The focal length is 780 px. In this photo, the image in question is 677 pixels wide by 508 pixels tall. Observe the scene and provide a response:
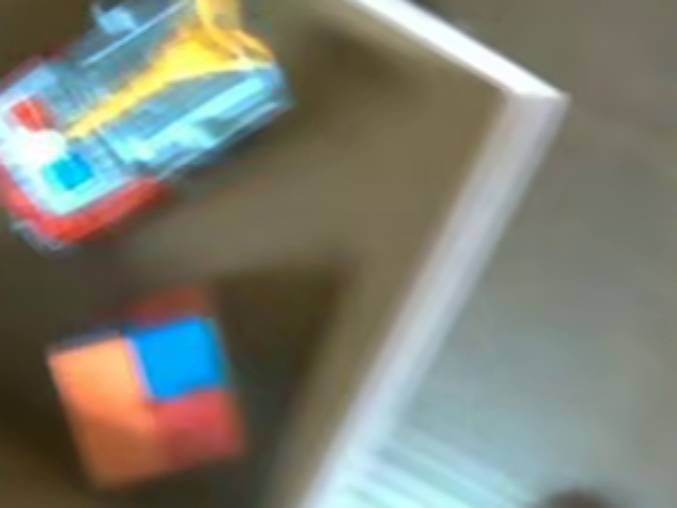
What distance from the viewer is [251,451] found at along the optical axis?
32.4cm

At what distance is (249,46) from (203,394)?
11.8 cm

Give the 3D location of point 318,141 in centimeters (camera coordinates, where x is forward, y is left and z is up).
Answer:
(30.4, 0.8, 4.5)

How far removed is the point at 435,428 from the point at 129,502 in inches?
5.08

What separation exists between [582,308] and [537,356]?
0.028m

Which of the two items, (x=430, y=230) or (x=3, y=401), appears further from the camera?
(x=3, y=401)

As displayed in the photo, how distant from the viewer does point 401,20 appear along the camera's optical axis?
0.663 feet

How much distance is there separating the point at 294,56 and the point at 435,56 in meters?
0.090

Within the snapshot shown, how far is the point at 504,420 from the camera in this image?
338 millimetres

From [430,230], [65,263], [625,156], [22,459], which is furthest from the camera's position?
[625,156]

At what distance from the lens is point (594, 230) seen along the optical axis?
32.6 centimetres

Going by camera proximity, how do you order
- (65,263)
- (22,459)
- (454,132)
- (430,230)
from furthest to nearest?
(65,263) → (22,459) → (454,132) → (430,230)

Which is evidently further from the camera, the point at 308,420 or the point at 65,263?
the point at 65,263

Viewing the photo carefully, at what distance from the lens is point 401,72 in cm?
30.3

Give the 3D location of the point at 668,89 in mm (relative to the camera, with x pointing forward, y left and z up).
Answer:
(319, -138, 69)

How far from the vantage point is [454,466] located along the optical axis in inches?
13.34

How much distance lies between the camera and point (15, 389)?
1.007 ft

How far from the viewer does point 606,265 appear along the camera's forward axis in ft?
1.083

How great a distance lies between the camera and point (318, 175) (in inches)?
12.09

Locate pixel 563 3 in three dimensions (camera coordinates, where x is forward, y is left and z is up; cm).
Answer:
(30.6, -9.1, 10.1)

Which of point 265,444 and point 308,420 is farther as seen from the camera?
point 265,444

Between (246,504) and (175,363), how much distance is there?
87mm

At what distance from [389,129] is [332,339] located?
0.283ft
